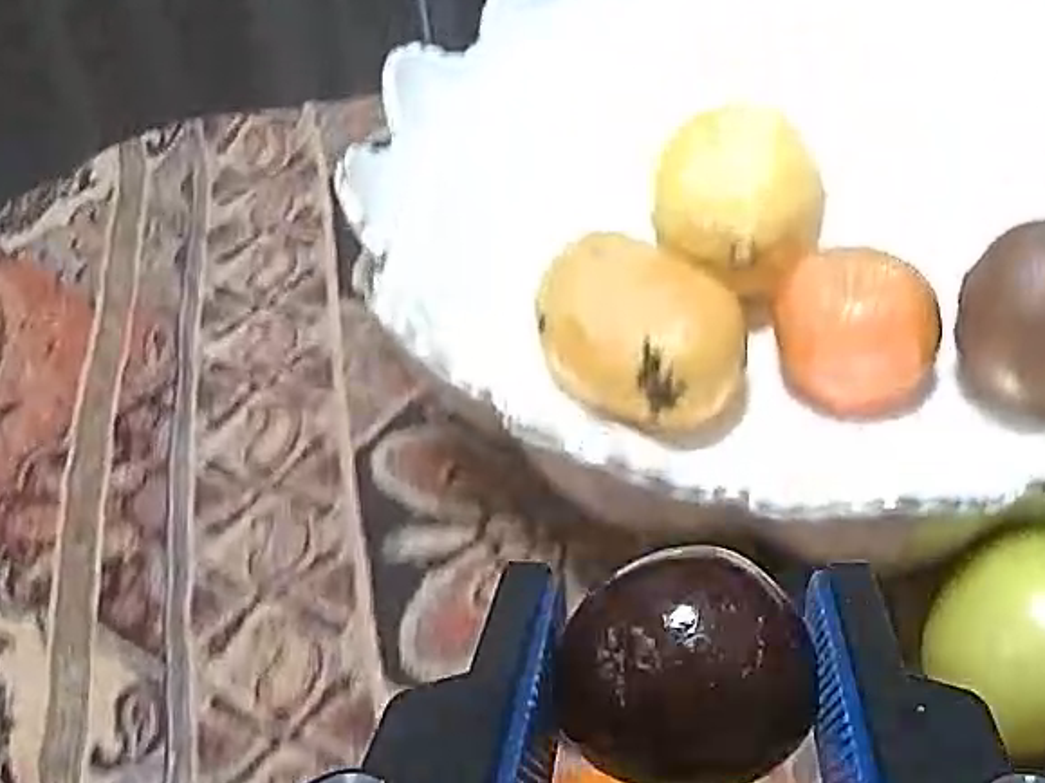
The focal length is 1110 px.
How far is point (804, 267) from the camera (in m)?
0.296
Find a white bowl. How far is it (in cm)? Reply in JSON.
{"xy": [962, 100], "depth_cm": 39.6}
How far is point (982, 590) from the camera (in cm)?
21.7
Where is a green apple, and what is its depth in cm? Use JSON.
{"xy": [1033, 621], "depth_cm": 20.9}
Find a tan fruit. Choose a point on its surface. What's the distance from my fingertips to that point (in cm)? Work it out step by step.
Where the fingertips would meet: pixel (683, 602), depth: about 13.1 cm
Tan fruit: pixel (641, 336), depth: about 27.8 cm
Forward = object depth - fingertip depth = 27.8 - 13.1 = 14.7 cm
Right of the fingertips: about -1.1 cm
Down from the fingertips: about -2.9 cm
Distance = sqrt(forward^2 + right^2 + down^2) = sqrt(14.7^2 + (-1.1)^2 + (-2.9)^2) = 15.0 cm
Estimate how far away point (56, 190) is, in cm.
42.1
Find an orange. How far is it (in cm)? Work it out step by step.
Pixel: (852, 313)
Edge pixels: (844, 248), (872, 415)
Apparent size = sqrt((872 - 844)^2 + (415 - 248)^2) = 169 px
True size: about 4.5 cm
Distance from the camera = focal length * true size / apparent size = 1110 * 4.5 / 169 = 29.6 cm
